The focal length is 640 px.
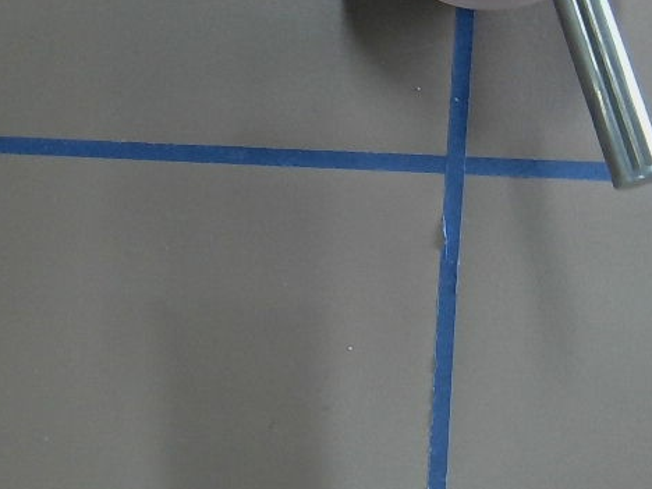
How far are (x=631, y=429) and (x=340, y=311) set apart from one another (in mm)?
167

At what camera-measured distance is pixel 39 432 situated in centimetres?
36.6

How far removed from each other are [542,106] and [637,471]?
201mm

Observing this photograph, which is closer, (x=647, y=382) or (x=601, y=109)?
(x=601, y=109)

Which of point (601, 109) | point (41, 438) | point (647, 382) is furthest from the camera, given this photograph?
point (41, 438)

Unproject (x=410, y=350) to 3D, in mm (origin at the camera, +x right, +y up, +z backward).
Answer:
(46, -58, -351)

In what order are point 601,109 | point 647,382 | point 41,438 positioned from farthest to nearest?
1. point 41,438
2. point 647,382
3. point 601,109

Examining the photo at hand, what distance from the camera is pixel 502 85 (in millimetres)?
351

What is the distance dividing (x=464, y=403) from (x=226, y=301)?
0.142 metres

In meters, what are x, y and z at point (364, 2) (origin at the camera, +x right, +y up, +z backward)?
(0.021, 0.134, -0.357)

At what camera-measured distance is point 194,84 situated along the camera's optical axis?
0.363 meters

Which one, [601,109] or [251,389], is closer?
[601,109]

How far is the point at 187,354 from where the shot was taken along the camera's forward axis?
1.183ft

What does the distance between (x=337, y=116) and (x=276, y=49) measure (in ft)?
0.167

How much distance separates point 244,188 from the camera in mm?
360

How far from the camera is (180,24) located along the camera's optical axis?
1.195ft

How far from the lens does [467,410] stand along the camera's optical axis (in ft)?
1.143

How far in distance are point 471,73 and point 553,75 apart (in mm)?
44

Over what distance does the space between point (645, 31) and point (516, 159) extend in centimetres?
9.7

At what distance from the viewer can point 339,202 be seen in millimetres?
356

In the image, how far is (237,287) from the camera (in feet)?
1.178

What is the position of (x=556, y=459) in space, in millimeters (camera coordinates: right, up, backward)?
(123, -115, -344)
